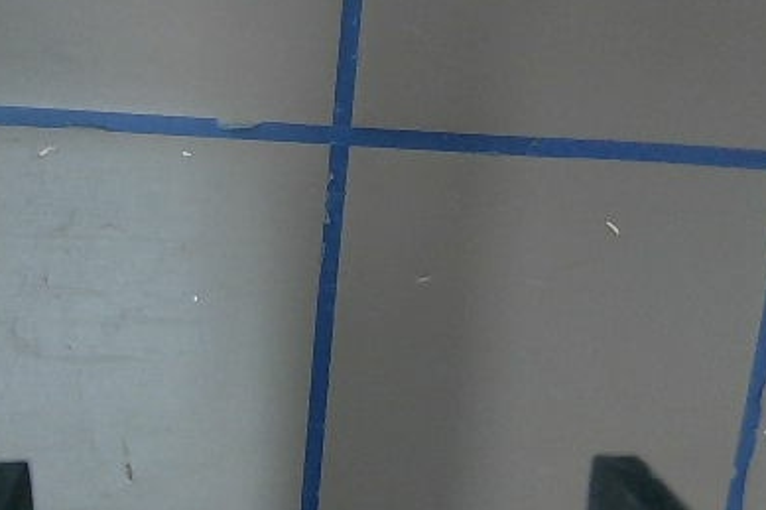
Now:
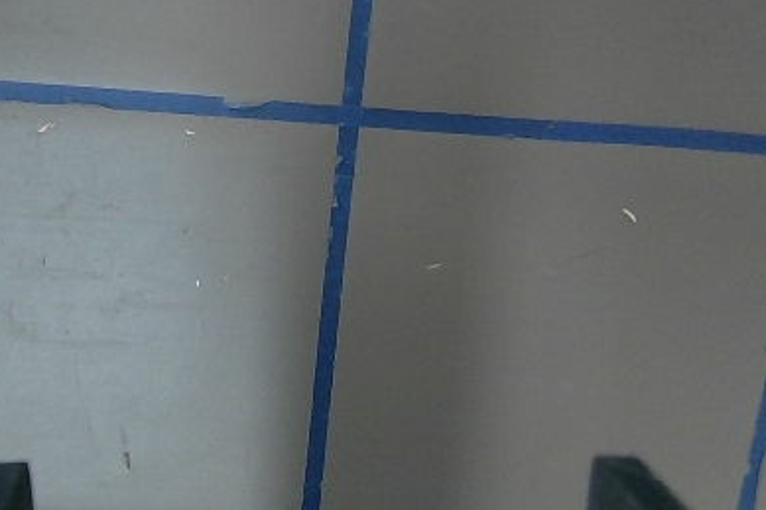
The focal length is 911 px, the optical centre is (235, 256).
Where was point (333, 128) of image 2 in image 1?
[325, 148]
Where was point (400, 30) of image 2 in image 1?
[387, 52]
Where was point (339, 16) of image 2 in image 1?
[328, 40]
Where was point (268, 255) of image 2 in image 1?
[264, 270]
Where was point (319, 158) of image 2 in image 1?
[312, 176]
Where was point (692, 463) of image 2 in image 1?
[679, 469]
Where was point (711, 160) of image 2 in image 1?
[691, 173]
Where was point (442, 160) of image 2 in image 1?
[430, 176]
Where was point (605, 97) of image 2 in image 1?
[586, 114]
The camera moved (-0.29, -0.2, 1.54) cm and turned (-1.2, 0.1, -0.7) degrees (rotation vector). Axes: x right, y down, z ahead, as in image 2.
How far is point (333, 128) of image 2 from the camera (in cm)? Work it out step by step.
In image 1: (325, 148)
Lens distortion: small
Corrected for the turn = (325, 148) rotated by (1.2, -0.1, 0.7) degrees = (325, 130)
Shift in x = 325 - 333 = -8 px, too small to triangulate
Depth by eye ≈ 46.2 cm
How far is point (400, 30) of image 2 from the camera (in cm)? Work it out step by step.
In image 1: (387, 52)
Lens distortion: small
Corrected for the turn = (387, 52) rotated by (1.2, -0.1, 0.7) degrees = (389, 34)
Shift in x = 389 - 400 = -11 px
Pixels from centre = 389 - 235 = 154 px
Depth = (focal length · move right - pixels from centre · move ahead) / shift = (911 · (-0.29) - 154 · 1.54) / (-11) = (-264.19 - 237.16) / (-11) = -501.35 / (-11) = 45.6 cm
